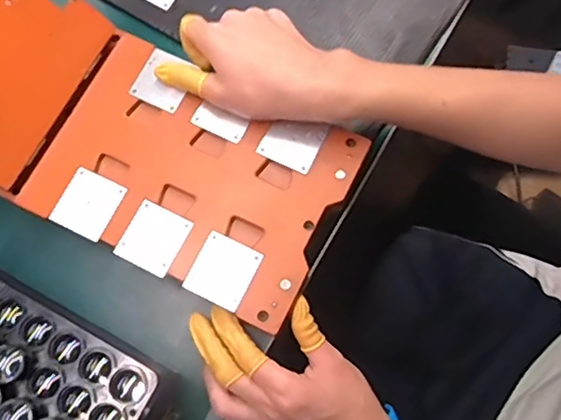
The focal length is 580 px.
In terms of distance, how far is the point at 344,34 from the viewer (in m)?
0.518

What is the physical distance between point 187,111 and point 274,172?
8.8cm

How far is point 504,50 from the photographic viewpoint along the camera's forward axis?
1059mm

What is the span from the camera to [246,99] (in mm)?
440

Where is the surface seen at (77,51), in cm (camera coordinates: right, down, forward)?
(-16.3, -12.7, 46.7)

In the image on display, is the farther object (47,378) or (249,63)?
(249,63)

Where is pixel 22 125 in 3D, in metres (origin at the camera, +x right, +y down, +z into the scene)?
(-0.198, -0.065, 0.447)

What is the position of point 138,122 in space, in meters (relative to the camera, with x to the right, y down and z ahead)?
(-0.116, -0.071, 0.473)

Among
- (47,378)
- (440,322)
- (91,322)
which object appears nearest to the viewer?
(47,378)

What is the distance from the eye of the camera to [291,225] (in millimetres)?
443

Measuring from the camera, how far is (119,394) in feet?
1.182

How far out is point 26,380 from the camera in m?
0.362

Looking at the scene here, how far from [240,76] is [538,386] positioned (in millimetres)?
419

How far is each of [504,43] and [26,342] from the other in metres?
0.970

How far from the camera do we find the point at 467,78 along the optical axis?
1.425 ft

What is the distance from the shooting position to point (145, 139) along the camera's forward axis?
0.469 metres

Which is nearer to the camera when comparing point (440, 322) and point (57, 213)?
point (57, 213)

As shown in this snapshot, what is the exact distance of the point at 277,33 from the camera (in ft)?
1.449

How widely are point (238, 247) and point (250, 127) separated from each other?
0.098m

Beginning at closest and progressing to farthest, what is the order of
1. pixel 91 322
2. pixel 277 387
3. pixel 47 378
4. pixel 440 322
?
pixel 47 378
pixel 277 387
pixel 91 322
pixel 440 322

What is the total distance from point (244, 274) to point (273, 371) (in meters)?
0.073

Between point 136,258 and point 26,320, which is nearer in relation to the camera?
point 26,320

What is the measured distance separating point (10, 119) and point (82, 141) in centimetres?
5.5
